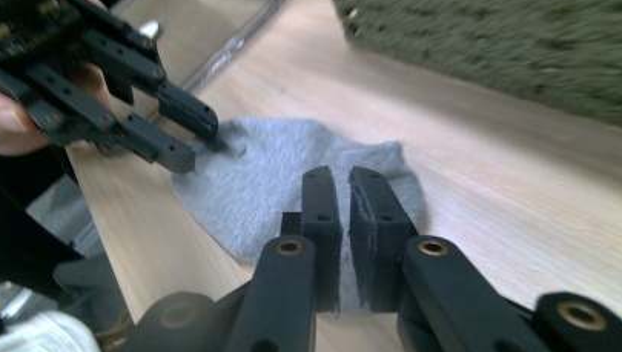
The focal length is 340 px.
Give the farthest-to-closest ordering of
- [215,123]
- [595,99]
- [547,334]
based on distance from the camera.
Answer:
[215,123]
[595,99]
[547,334]

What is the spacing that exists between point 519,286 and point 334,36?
184 mm

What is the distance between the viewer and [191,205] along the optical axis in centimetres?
19.5

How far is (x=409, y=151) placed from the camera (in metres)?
0.158

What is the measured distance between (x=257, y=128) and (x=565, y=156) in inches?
5.74

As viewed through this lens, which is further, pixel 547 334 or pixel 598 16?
pixel 598 16

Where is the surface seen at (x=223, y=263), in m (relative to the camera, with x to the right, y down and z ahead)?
(-0.044, 0.044, 0.169)

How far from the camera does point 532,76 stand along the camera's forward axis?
0.136 m

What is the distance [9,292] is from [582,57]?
1.782 m

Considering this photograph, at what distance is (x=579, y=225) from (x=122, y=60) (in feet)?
0.762

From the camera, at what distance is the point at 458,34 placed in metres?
0.147

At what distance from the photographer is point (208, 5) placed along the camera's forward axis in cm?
33.5

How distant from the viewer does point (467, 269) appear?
0.061 meters

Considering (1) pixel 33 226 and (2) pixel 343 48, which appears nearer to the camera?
(2) pixel 343 48

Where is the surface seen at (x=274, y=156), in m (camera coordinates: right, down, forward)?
(-0.020, -0.011, 0.181)

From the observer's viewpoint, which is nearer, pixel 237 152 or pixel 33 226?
pixel 237 152

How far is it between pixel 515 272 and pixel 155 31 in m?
0.376

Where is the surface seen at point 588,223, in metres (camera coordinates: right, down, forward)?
(0.096, 0.017, 0.115)

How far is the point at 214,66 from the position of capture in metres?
0.267

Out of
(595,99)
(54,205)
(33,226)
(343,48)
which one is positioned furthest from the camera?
(54,205)

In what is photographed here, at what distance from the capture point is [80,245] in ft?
4.056

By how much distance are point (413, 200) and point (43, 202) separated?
184.2 cm

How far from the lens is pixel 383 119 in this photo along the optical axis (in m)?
0.174
